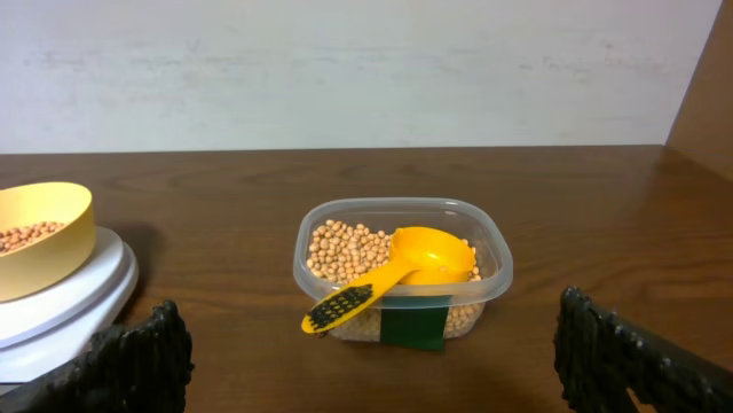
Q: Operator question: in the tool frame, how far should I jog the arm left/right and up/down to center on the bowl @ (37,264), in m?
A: It's 0.233m to the left and 0.076m down.
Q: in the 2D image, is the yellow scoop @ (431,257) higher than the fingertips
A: Yes.
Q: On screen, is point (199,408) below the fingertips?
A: Yes.
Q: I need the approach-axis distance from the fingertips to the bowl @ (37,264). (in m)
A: 0.147m in the pointing direction.
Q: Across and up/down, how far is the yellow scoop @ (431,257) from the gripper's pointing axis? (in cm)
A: It's 4.8cm to the right and 7.6cm down.
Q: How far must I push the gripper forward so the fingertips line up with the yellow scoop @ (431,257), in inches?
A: About 6.2in along the axis.
